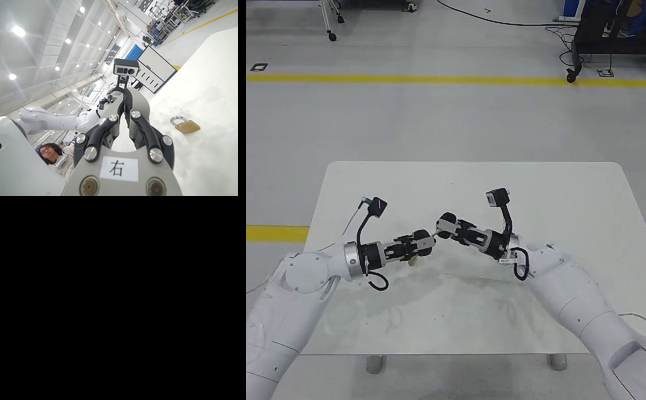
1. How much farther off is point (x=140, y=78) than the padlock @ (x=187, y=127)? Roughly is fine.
approx. 80 inches
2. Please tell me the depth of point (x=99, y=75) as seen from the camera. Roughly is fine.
approx. 243 inches
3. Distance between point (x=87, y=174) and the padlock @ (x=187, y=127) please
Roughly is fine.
approx. 9 inches
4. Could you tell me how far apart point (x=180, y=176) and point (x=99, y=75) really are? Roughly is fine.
approx. 250 inches
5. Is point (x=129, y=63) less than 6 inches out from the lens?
no
